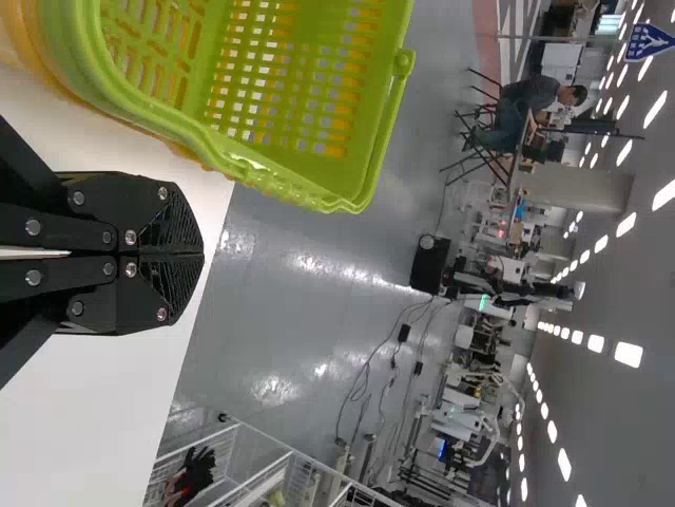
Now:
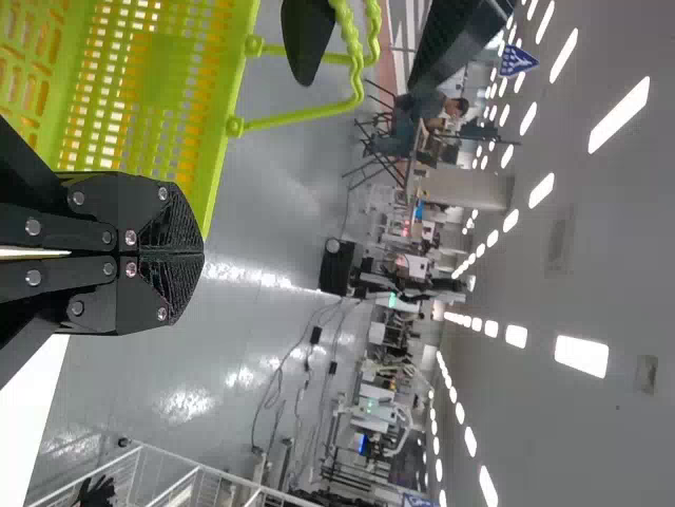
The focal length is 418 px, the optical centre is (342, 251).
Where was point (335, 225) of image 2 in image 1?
[431, 221]
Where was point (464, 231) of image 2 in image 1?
[565, 235]
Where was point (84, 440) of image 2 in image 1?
[191, 411]
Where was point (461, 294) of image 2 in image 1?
[567, 301]
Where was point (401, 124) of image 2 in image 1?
[506, 116]
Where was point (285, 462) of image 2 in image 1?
[366, 457]
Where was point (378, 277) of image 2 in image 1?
[473, 277]
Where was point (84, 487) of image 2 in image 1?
[189, 455]
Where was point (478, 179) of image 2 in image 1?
[589, 177]
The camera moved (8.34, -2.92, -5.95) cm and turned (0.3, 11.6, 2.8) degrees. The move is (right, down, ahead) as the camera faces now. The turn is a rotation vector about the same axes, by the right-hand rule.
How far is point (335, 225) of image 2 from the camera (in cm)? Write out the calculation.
In image 1: (431, 221)
Lens distortion: small
Corrected for the turn = (431, 221) rotated by (-0.3, -11.6, -2.8) degrees = (344, 222)
Shift in x = 344 − 335 = 9 px, too small to triangulate
Depth by eye ≈ 473.1 cm
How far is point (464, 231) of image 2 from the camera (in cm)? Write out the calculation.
In image 1: (565, 235)
Lens distortion: small
Corrected for the turn = (565, 235) rotated by (-0.3, -11.6, -2.8) degrees = (465, 230)
Shift in x = 465 − 464 = 1 px, too small to triangulate
Depth by eye ≈ 1004.4 cm
